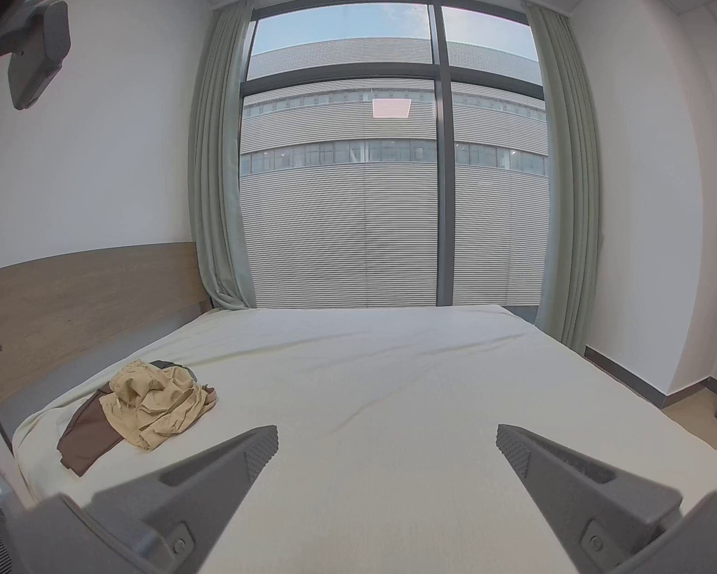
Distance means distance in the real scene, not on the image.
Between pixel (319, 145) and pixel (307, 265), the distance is 0.80 m.
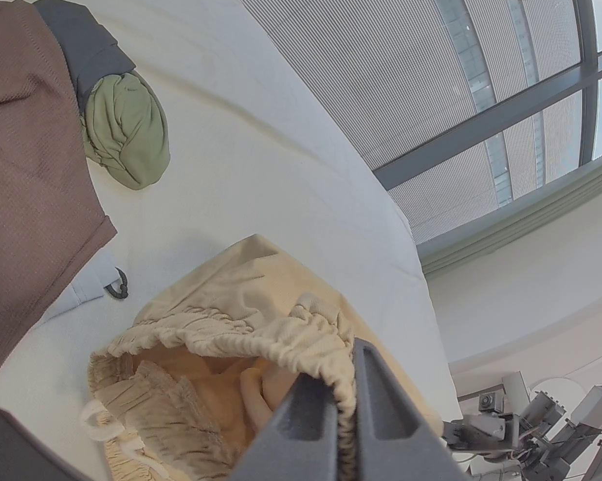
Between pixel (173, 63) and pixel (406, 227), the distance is 1.43 m.
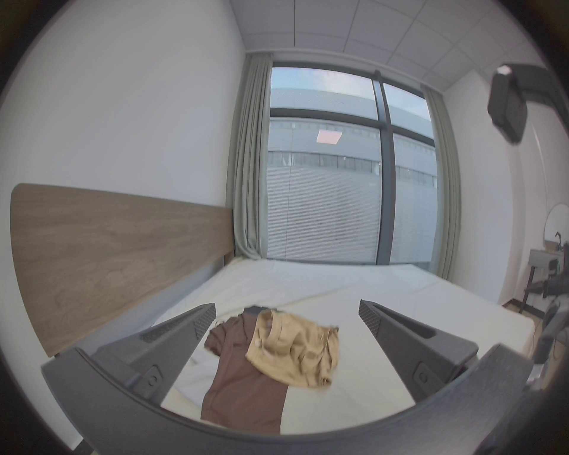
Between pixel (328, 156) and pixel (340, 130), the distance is 0.37 m.
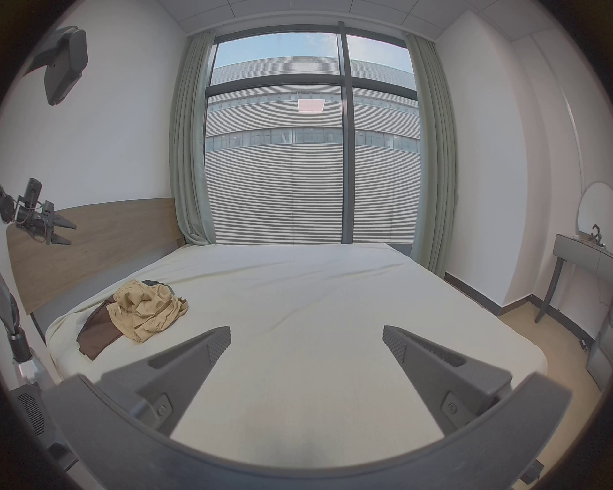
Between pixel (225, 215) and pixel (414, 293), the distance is 1.61 m.
